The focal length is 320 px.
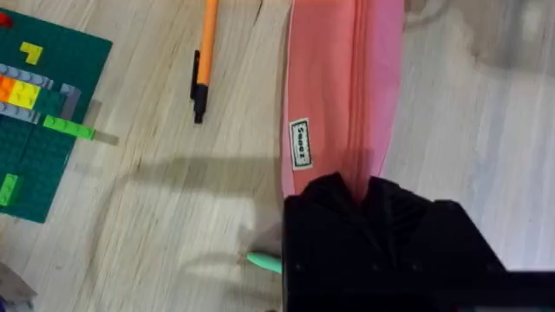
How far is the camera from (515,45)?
309 mm

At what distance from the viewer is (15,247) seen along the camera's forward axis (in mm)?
250

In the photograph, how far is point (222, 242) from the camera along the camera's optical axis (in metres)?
0.263

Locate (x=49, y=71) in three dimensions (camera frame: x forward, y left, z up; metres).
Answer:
(0.264, 0.188, 0.073)

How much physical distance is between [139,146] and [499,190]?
324 mm

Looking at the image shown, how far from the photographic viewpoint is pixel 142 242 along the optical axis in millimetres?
258

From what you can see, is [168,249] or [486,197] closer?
[168,249]

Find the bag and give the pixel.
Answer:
[348,78]

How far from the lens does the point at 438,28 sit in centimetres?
30.5

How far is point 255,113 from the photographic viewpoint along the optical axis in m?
0.279

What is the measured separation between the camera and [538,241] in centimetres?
28.7

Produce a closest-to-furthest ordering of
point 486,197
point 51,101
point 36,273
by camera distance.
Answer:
1. point 51,101
2. point 36,273
3. point 486,197

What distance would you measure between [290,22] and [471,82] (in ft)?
0.598

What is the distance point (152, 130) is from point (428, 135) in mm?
247

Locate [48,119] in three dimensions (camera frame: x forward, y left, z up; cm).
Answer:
(20.8, 15.0, 2.6)

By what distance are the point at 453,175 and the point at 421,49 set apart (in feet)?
0.400

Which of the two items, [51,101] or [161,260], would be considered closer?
[51,101]

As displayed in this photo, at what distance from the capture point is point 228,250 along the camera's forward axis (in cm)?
26.3
